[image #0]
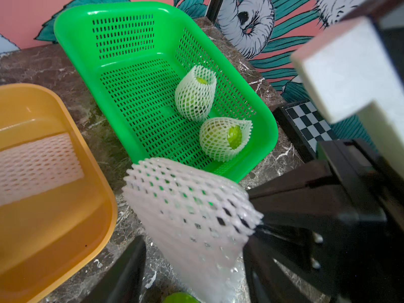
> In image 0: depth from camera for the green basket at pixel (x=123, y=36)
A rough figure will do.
13 inches
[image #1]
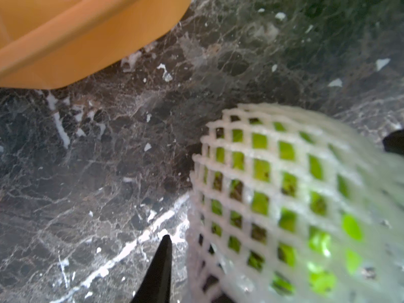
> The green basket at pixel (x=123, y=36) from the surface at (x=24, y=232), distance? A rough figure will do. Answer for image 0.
14 inches
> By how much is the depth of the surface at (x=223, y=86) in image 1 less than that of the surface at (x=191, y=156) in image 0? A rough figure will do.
9 inches
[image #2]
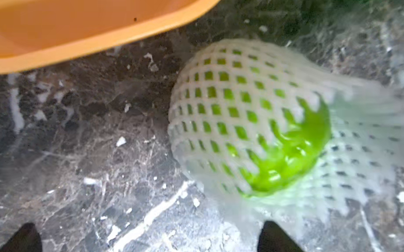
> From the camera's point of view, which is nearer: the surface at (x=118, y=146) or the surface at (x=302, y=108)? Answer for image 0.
The surface at (x=118, y=146)
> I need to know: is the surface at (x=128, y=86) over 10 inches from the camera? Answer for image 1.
No
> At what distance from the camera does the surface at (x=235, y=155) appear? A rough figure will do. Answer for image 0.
12 inches
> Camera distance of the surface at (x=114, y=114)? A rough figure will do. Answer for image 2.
7 inches
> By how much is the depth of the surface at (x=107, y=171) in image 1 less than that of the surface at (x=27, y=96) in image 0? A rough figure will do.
4 inches
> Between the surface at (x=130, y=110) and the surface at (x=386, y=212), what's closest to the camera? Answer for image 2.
The surface at (x=130, y=110)
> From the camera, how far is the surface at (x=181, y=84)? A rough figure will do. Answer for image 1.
5 inches
